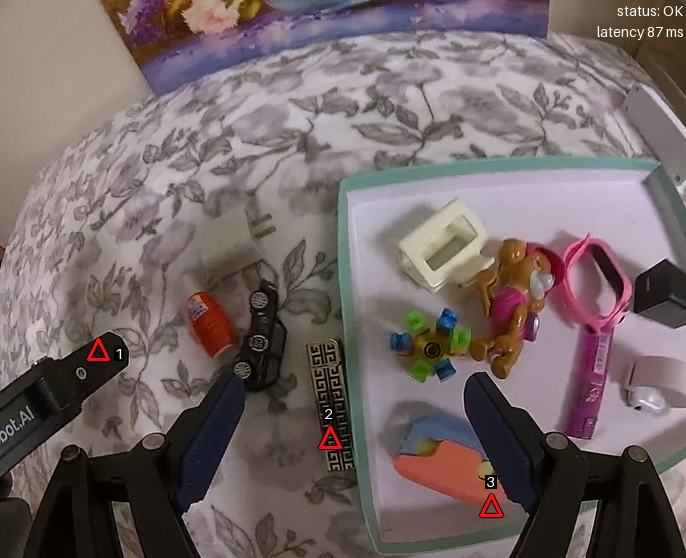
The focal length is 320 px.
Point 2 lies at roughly 16.7 cm from the camera.
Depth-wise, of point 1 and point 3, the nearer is point 1.
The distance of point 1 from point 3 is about 22.5 cm.
